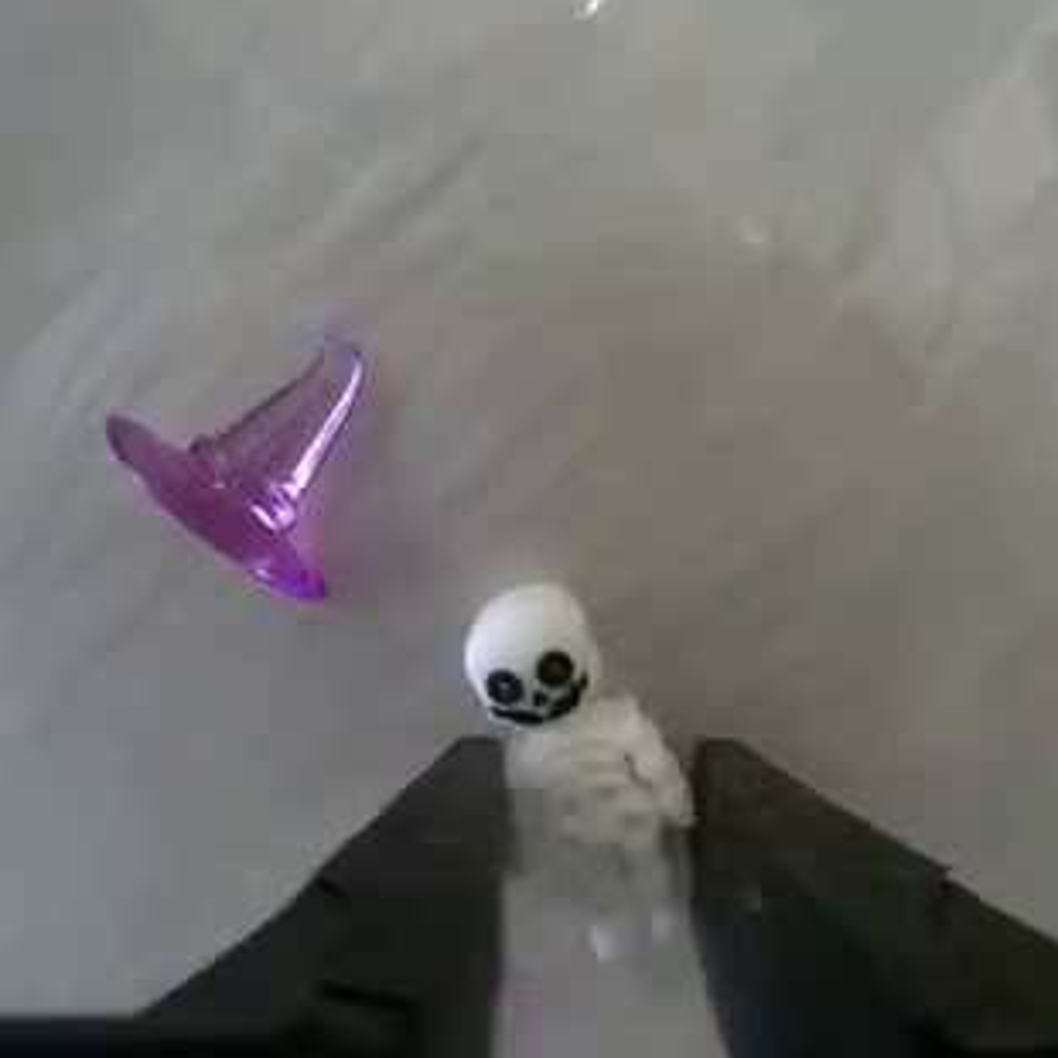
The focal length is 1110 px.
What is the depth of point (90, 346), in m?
0.102
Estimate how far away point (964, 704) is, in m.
0.106
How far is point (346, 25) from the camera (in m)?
0.096
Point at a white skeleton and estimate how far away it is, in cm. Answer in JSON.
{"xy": [592, 759], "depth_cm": 10.0}
